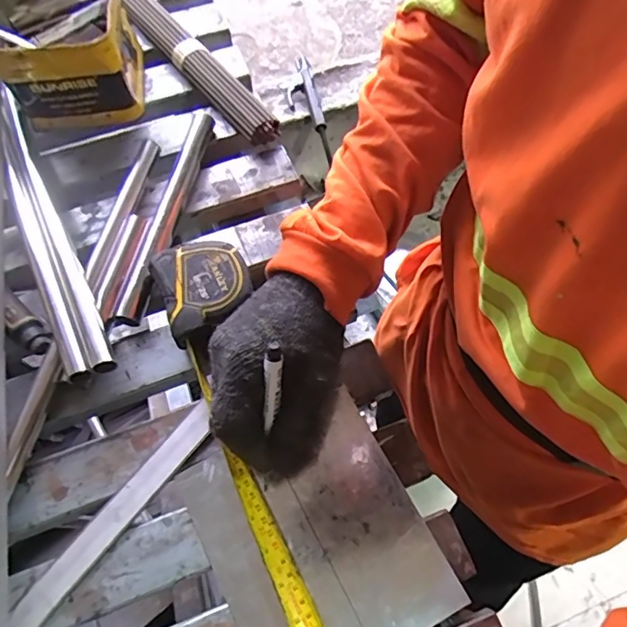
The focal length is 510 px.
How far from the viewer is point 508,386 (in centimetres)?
34.9

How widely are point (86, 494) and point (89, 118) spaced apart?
37.3 cm

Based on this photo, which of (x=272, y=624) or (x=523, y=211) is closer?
(x=523, y=211)

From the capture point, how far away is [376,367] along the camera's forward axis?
43.0 cm

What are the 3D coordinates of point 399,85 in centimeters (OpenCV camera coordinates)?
(6.2, -16.1, 37.4)

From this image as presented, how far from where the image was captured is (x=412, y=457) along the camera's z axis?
0.40 m

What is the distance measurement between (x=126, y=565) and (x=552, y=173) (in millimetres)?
376

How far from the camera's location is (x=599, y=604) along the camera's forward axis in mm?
1093

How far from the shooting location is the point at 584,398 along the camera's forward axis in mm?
298

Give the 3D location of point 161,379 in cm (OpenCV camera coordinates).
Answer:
(-12.7, 5.6, 43.6)

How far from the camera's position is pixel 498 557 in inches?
25.00

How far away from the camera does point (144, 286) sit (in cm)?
45.9

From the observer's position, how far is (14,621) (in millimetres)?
356

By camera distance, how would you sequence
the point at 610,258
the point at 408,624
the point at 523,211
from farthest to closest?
the point at 408,624 → the point at 523,211 → the point at 610,258

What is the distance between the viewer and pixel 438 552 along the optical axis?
1.206 ft

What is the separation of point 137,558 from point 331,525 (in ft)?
0.48

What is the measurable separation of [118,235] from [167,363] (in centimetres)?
13.0

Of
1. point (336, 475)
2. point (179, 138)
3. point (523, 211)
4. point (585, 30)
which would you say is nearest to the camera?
point (585, 30)

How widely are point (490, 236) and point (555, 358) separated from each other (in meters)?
0.08

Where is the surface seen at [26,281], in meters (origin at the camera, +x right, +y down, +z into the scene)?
(-0.264, -0.028, 0.490)

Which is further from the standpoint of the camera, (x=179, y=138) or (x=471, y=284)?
(x=179, y=138)

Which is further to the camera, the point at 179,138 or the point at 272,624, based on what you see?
the point at 179,138

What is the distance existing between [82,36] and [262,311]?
375 mm
